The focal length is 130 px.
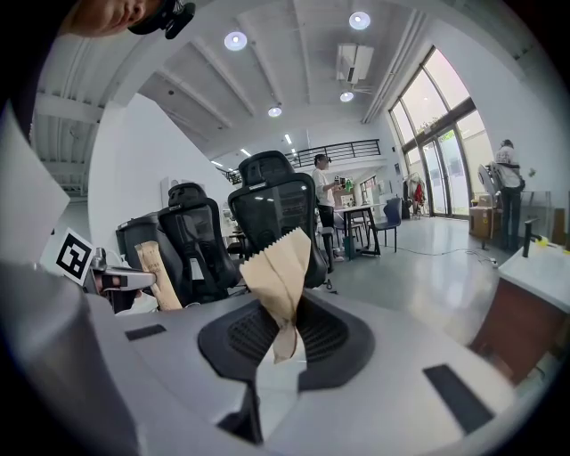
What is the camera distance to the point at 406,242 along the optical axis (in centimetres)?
197.3

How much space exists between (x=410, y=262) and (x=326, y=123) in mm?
6120

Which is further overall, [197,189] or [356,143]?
[356,143]

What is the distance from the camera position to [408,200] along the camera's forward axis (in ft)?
11.85

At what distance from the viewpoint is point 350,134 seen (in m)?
4.97

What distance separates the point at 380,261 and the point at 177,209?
2.26 metres

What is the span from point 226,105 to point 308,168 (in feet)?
14.74

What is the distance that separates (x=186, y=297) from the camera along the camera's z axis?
2.948 feet

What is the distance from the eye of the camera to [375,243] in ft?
5.74

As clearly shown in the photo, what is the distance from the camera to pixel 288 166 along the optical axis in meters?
0.67

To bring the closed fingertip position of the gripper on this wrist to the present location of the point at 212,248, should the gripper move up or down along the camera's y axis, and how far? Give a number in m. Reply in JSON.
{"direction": "down", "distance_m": 0.113}

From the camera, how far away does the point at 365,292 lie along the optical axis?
3.524ft

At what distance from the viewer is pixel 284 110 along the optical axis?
15.840 feet

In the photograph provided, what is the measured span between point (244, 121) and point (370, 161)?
228.82 inches

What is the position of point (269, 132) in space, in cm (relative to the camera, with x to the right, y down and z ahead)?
(-84.1, -409.0, 523.2)

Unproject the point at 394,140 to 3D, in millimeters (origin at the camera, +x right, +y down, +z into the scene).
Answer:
(3935, -3111, 3678)

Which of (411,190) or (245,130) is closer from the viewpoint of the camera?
(411,190)

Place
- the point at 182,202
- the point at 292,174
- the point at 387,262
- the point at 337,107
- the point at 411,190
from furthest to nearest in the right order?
the point at 337,107 → the point at 411,190 → the point at 387,262 → the point at 182,202 → the point at 292,174

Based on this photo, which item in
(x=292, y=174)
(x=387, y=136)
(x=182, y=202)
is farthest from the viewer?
(x=387, y=136)

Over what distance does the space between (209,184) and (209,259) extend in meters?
3.11

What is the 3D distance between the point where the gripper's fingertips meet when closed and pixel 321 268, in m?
0.68

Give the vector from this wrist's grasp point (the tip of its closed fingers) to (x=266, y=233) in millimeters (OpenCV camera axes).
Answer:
(-124, 4, 693)

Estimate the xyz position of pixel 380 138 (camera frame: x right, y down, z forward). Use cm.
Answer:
(389.5, -363.0, 441.6)

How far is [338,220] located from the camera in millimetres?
2372

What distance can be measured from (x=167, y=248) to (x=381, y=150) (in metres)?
7.06

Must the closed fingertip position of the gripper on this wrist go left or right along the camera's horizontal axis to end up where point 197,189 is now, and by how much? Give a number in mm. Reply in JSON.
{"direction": "left", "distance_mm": 594}

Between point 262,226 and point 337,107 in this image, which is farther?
point 337,107
